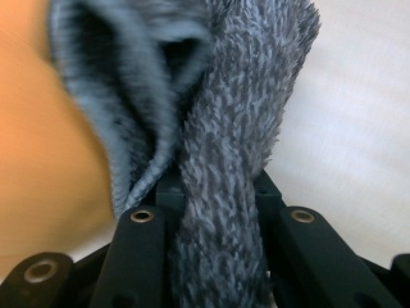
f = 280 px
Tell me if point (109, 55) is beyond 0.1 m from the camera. no
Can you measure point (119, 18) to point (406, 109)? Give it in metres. 0.148 m
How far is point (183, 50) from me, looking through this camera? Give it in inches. 3.4 in
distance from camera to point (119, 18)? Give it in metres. 0.079 m
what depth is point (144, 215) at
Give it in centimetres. 7.4 cm
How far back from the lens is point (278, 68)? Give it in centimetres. 8.4 cm
